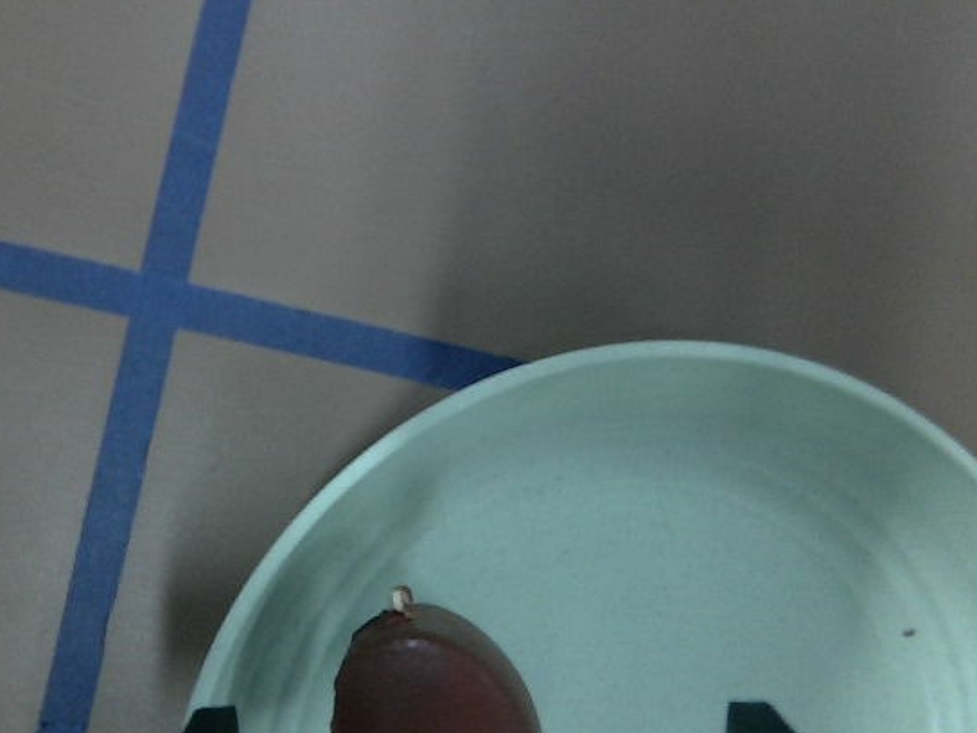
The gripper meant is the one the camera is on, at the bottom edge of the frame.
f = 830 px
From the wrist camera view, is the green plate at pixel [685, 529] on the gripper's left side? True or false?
False.

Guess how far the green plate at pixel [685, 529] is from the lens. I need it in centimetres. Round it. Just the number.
19

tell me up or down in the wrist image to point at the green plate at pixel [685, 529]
up

